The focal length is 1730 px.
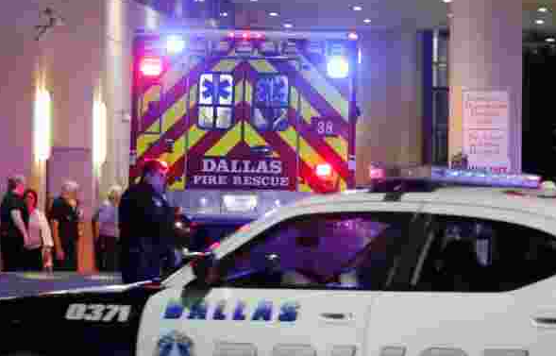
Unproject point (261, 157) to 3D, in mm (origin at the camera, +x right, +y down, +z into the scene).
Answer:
(-198, -241, 20193)

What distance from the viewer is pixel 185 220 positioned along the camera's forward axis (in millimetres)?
20017

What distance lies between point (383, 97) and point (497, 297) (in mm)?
55883

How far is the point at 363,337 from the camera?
7.82m

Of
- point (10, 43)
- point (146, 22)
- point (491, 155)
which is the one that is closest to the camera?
point (491, 155)

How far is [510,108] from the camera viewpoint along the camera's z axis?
19.9 meters

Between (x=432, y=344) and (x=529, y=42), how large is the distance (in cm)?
5660

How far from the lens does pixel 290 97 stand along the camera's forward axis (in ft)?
66.2

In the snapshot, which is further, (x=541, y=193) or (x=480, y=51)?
(x=480, y=51)

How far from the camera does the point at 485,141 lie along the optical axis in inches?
770

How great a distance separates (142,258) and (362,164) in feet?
154

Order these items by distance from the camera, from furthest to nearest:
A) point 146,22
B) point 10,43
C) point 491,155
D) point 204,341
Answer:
point 146,22 > point 10,43 > point 491,155 > point 204,341

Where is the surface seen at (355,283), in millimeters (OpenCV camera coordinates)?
(358, 489, 8029)

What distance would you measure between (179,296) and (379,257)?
0.97 meters

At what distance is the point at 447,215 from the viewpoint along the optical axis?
26.6 ft

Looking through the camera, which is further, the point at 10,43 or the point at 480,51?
the point at 10,43

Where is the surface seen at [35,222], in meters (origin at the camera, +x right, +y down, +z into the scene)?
(-3.57, 0.65, 25.40)

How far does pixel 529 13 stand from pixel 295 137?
116ft

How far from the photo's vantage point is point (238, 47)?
20237 millimetres

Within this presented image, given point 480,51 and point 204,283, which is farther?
point 480,51

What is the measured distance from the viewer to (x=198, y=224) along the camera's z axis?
66.5 ft

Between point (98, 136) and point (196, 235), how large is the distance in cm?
1410

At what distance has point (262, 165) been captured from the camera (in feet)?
66.3
